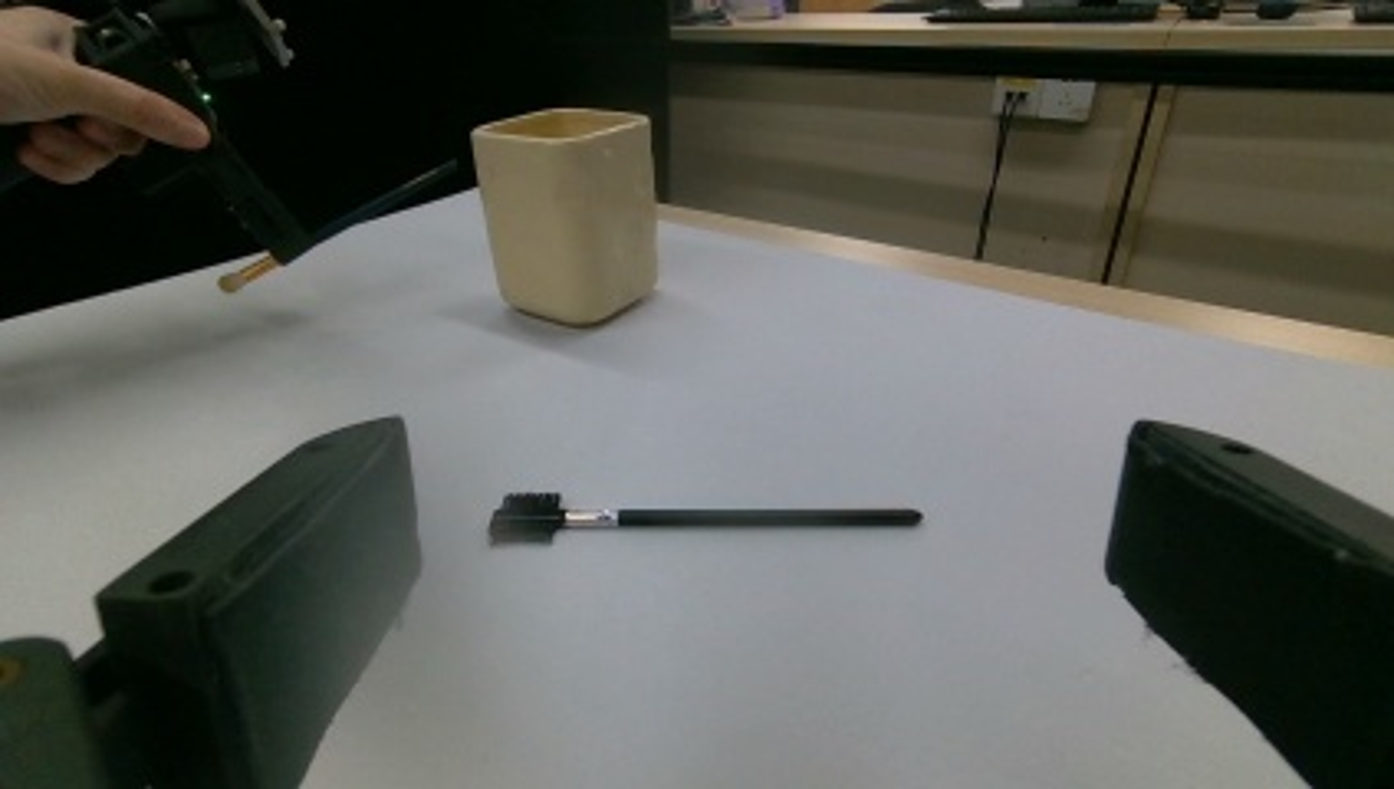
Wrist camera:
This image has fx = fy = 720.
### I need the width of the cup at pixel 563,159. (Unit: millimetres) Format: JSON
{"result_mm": 98}

